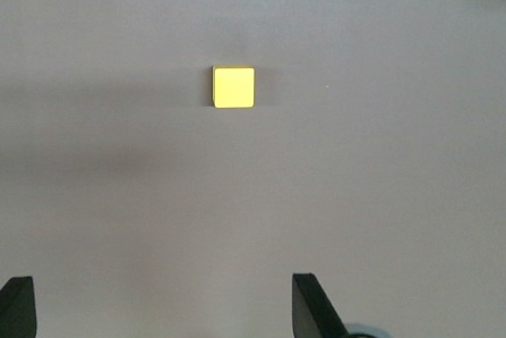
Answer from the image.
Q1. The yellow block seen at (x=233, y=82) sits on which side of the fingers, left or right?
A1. Right.

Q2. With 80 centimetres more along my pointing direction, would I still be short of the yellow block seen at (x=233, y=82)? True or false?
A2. False.

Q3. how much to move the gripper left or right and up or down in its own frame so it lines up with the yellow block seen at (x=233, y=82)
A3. Right: 6.6 centimetres / up: 6.5 centimetres.

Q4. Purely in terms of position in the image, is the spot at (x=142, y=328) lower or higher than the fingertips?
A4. Lower.

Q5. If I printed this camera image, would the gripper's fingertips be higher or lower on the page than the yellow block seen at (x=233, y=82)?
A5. Lower.

